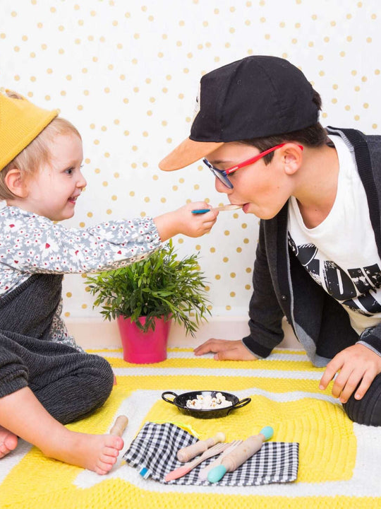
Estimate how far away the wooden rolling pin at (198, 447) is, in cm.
97.7
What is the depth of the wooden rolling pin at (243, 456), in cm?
93.7
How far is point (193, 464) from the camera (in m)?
0.943
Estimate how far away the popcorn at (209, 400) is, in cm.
117.5
